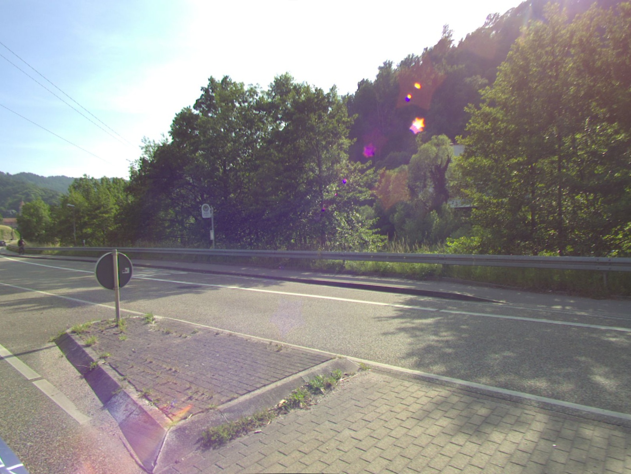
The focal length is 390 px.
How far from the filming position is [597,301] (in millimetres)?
9072

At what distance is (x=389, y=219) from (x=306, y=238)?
3962 cm

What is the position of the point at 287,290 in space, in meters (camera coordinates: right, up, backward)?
(-0.83, -1.55, -11.68)

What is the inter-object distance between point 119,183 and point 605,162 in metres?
65.9

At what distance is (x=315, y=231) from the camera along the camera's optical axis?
18.2 m

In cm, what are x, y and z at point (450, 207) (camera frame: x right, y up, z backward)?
(1687, 354, -5021)

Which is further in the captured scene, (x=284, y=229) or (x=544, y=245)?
(x=284, y=229)

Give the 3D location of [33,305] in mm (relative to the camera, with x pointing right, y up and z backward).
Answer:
(-6689, -1577, -9009)

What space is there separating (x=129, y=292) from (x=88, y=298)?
1.27m

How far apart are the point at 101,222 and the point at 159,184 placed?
19378mm

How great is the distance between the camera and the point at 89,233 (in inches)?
2023

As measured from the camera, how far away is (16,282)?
1502 centimetres

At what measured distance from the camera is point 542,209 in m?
14.1

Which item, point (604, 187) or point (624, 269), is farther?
point (604, 187)

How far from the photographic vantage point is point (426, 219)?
46032 mm

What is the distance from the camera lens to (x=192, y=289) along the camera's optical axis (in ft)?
39.9

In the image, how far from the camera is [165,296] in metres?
10.4

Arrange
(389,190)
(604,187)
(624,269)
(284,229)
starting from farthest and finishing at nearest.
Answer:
(389,190) > (284,229) > (604,187) > (624,269)

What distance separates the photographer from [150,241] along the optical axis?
1250 inches

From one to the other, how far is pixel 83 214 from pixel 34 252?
22.9 ft

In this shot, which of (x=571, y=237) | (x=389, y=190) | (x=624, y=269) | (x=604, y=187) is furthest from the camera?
(x=389, y=190)

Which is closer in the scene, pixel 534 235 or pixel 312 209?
pixel 534 235

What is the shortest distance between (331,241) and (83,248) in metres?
28.9
